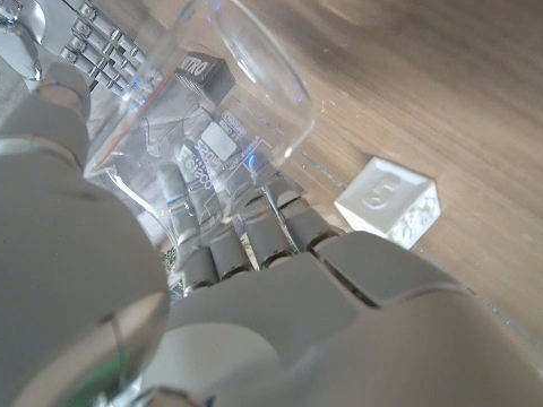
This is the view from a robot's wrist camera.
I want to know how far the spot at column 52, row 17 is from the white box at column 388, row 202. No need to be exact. Approximately 0.43m.
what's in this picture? A grey robot hand at a clear plastic beaker, with a white block marked 5 next to it on a wood-look surface.
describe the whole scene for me Grey robot fingers are at a tilted clear beaker with printed markings, and a small dark box with white lettering is visible by or through it. A white block with a 5 on its face sits to the right on a brown wood-grain surface. More metallic robot finger parts show at the top left.
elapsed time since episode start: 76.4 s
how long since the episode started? 76.4 s
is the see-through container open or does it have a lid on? It's open, with no lid on the rim.
